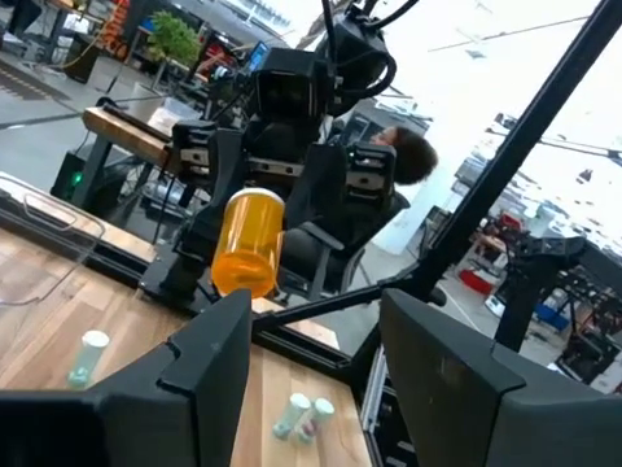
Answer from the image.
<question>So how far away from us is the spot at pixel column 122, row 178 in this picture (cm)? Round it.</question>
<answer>228</answer>
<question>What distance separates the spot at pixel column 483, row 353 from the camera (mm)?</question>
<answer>73</answer>
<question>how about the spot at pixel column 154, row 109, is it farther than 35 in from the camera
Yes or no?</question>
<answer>Yes</answer>
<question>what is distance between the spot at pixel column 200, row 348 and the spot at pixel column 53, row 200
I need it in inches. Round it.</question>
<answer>33</answer>
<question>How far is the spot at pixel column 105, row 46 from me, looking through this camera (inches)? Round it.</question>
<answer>185</answer>
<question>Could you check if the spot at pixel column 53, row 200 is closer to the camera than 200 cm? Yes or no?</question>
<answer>Yes</answer>
